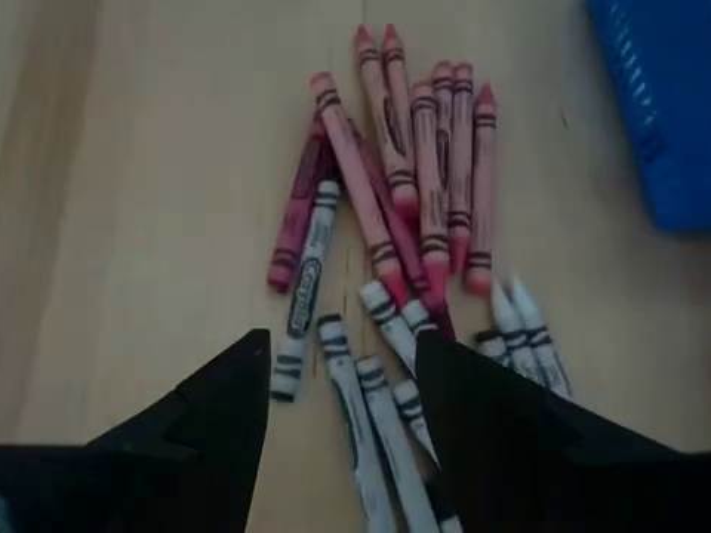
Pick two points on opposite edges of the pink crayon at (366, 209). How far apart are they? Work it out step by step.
Physical size: about 9.2 cm
Opposite edges: (317, 75), (400, 301)
Size in pixels = sqrt((400 - 317)^2 + (301 - 75)^2) = 241 px
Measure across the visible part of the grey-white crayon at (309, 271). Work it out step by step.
Physical size: about 8.0 cm
Opposite edges: (281, 400), (330, 180)
Size in pixels = sqrt((330 - 281)^2 + (400 - 180)^2) = 225 px
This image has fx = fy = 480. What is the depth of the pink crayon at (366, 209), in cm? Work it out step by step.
Distance = focal length * physical size / size in pixels = 480 * 9.2 / 241 = 18.3 cm
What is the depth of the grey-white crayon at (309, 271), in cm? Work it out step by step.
Distance = focal length * physical size / size in pixels = 480 * 8.0 / 225 = 17.1 cm
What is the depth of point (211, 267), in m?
0.170
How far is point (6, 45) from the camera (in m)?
0.193
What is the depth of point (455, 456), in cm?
8.6
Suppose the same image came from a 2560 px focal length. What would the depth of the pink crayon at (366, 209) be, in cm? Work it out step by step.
Distance = focal length * physical size / size in pixels = 2560 * 9.2 / 241 = 97.7 cm
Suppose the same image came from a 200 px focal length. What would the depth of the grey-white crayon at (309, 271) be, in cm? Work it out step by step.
Distance = focal length * physical size / size in pixels = 200 * 8.0 / 225 = 7.1 cm
